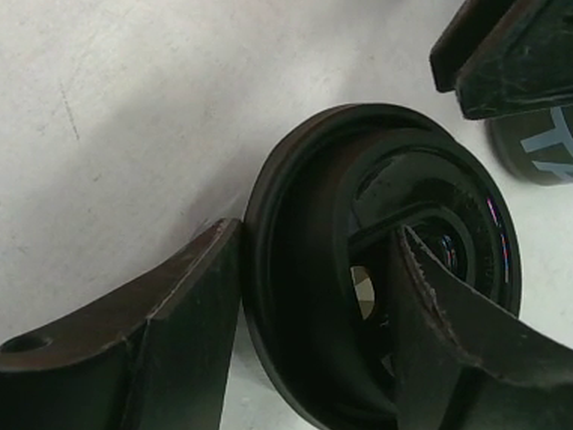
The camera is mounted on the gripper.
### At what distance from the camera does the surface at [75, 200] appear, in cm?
21.2 cm.

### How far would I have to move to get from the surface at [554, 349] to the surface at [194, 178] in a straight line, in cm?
17.8 cm.

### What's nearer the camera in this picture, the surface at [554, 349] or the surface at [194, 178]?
The surface at [554, 349].

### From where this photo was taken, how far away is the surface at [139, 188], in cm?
22.3 cm.

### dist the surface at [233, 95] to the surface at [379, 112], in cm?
10.4 cm.

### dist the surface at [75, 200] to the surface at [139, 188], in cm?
2.3 cm.

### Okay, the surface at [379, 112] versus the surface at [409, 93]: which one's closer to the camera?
The surface at [379, 112].

